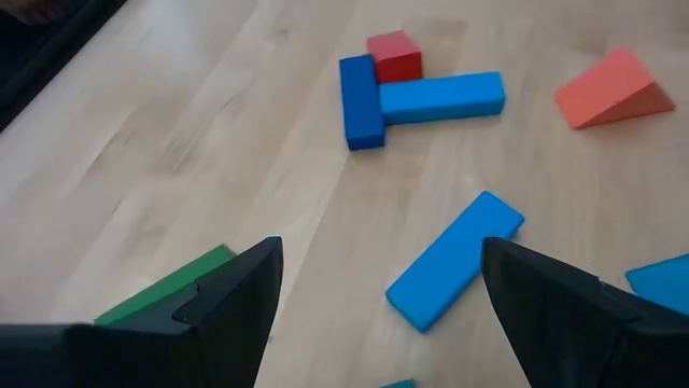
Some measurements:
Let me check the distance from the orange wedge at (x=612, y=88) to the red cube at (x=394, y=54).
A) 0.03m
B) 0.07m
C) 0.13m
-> C) 0.13m
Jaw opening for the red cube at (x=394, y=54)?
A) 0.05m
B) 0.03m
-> B) 0.03m
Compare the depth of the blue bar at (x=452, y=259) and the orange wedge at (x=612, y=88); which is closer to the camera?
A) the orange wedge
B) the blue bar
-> B) the blue bar
